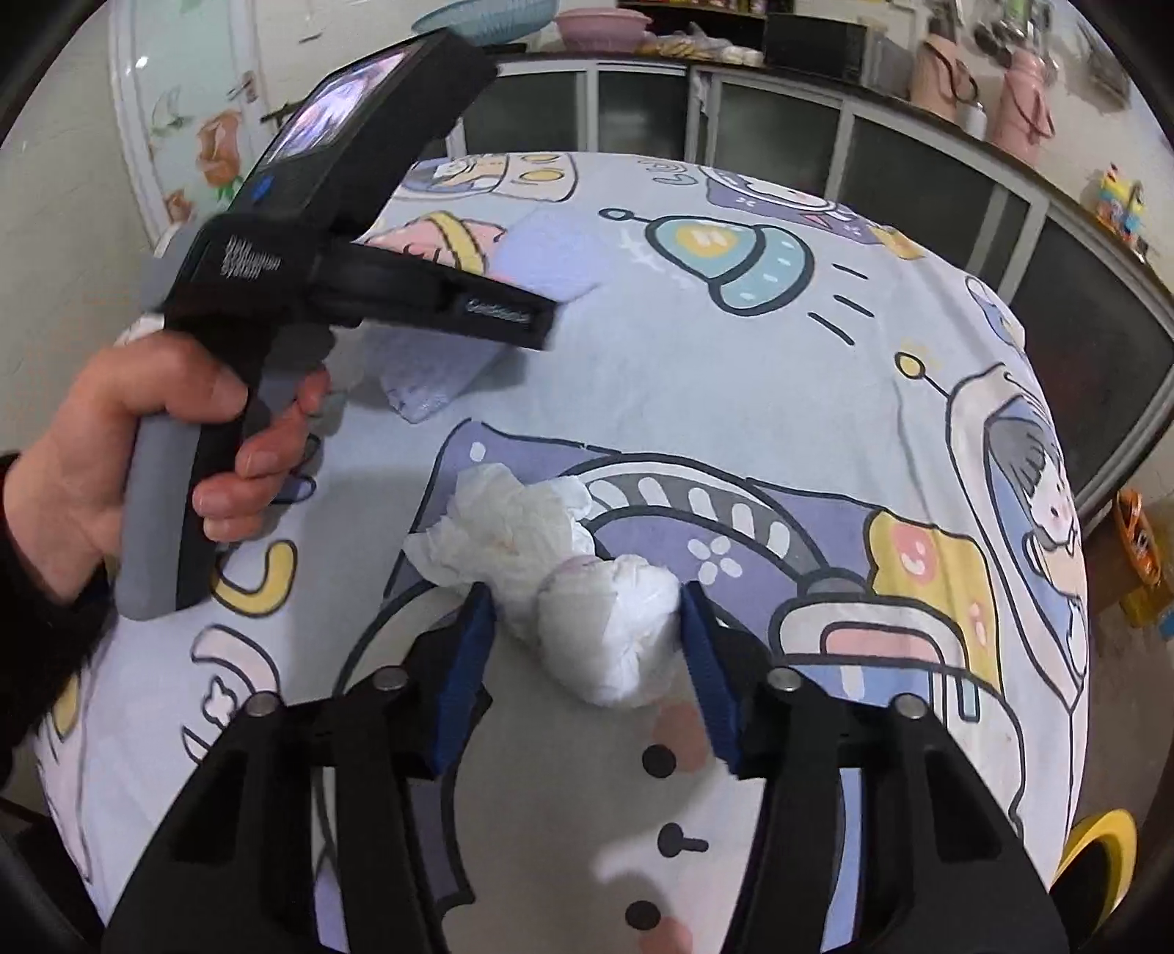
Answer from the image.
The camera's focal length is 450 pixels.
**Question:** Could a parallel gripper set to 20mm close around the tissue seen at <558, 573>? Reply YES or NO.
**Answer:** NO

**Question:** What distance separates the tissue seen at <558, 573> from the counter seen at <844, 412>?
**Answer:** ~15.9cm

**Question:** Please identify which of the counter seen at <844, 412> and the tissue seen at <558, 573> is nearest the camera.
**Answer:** Looks like the tissue.

